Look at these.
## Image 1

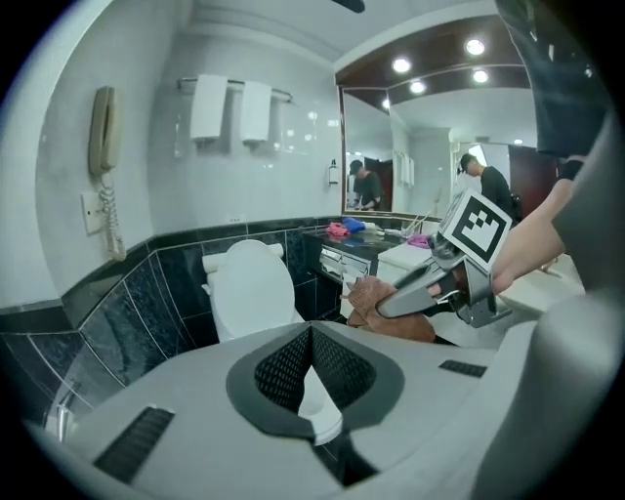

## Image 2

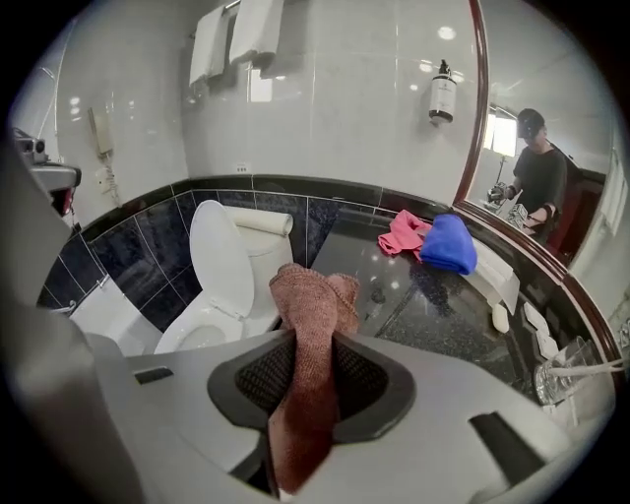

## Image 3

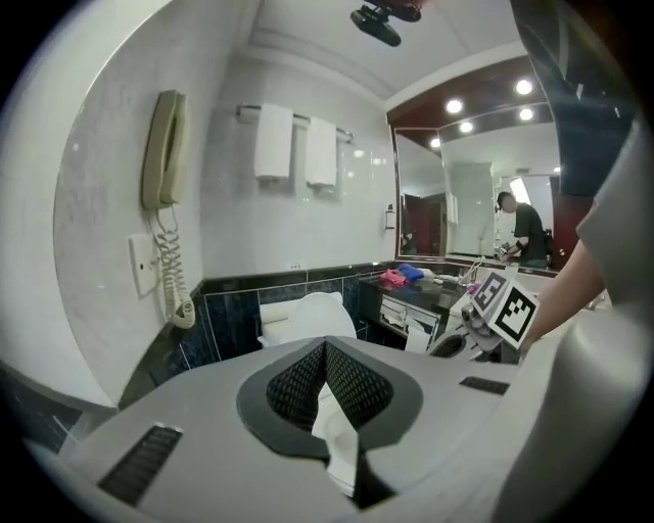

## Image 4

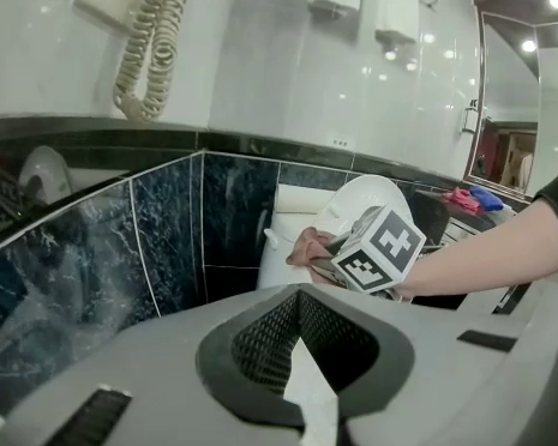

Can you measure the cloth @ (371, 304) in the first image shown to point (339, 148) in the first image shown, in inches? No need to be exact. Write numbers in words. forty-four inches
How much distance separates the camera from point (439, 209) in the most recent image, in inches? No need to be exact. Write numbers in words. twenty-one inches
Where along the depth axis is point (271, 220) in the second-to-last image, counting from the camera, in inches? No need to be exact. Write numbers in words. twenty-five inches
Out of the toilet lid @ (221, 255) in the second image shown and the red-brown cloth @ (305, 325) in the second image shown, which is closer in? the red-brown cloth
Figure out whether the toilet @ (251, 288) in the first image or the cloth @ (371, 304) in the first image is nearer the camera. the cloth
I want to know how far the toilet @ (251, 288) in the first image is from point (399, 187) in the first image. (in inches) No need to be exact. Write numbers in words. forty-seven inches
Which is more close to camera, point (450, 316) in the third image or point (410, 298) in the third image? point (450, 316) in the third image
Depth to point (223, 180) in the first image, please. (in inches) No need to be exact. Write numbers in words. twenty-four inches
